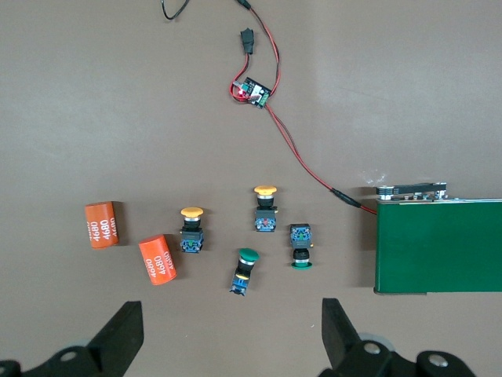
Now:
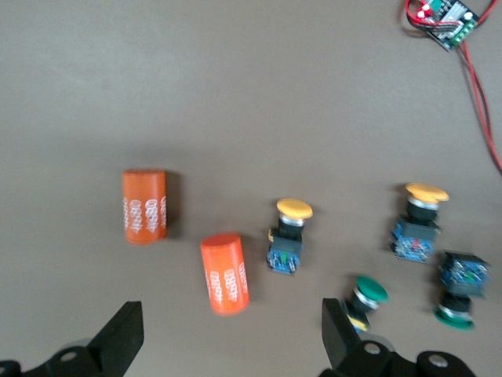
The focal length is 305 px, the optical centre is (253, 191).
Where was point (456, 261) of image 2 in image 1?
[292, 229]
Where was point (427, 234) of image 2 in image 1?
[269, 214]
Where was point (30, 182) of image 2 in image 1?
[25, 222]
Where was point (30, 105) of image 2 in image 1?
[22, 173]
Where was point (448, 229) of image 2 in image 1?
[289, 210]
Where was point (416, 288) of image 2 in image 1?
[281, 251]
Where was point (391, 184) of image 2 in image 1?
[248, 188]
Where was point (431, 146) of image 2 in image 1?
[266, 162]
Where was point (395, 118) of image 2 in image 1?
[241, 150]
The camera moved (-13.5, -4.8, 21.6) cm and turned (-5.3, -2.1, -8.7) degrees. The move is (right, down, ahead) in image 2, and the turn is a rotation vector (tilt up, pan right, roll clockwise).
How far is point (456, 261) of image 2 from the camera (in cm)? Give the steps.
In image 1: (292, 229)
Lens distortion: small
With the camera's turn undone = (292, 229) rotated by (5.3, 2.1, 8.7) degrees = (299, 207)
Disparity in x = 299 - 456 = -157 px
Pixels from centre = 299 - 253 = 46 px
Depth = (focal length * move right - pixels from centre * move ahead) / disparity = (305 * (-13.5) - 46 * 21.6) / (-157) = (-4117.5 - 993.6) / (-157) = -5111.1 / (-157) = 32.6 cm
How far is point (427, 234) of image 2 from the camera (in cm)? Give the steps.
In image 1: (269, 214)
Lens distortion: small
With the camera's turn undone = (269, 214) rotated by (5.3, 2.1, 8.7) degrees = (279, 189)
Disparity in x = 279 - 427 = -148 px
Pixels from centre = 279 - 253 = 26 px
Depth = (focal length * move right - pixels from centre * move ahead) / disparity = (305 * (-13.5) - 26 * 21.6) / (-148) = (-4117.5 - 561.6) / (-148) = -4679.1 / (-148) = 31.6 cm
